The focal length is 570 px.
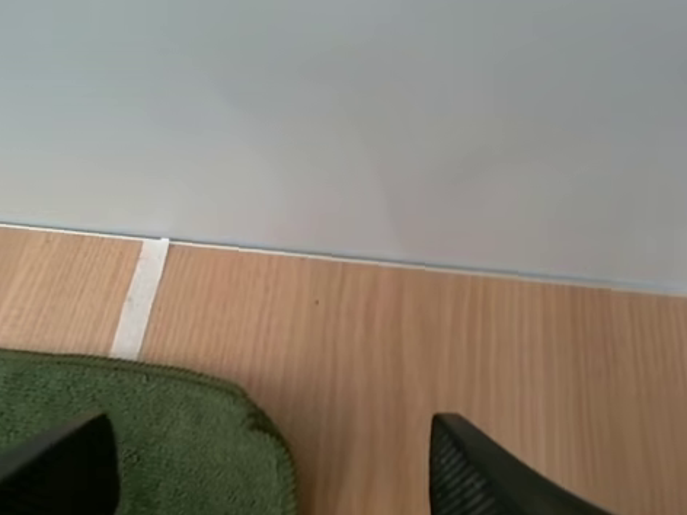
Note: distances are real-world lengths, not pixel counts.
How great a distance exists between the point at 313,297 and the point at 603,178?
0.113 m

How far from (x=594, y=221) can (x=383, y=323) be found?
8.3 centimetres

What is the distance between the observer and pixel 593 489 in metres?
0.187

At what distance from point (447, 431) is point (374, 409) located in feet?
0.331

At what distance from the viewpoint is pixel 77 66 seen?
0.143 m

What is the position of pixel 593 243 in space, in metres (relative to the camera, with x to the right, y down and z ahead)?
(0.085, -0.005, 0.193)

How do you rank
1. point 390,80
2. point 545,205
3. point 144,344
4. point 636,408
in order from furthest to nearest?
point 144,344 → point 636,408 → point 545,205 → point 390,80

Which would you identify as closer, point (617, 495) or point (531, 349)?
point (617, 495)

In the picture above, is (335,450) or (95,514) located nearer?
(95,514)

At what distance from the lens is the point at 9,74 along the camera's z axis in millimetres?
151

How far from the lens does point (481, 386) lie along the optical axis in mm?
204

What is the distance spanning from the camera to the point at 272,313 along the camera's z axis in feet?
0.729

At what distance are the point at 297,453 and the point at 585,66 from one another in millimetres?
152

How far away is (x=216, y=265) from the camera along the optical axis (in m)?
0.233

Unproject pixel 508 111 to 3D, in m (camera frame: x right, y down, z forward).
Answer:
(0.040, -0.036, 0.139)

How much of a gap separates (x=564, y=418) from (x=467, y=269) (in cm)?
6.5

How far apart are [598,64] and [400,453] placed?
13.7 cm

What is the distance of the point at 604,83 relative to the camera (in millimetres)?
127

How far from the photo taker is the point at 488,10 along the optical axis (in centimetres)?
11.3

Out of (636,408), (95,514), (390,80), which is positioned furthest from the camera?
(636,408)

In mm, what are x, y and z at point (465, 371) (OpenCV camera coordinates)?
(45, 42, 206)

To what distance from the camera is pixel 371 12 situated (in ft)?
0.385

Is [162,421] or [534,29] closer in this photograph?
[534,29]
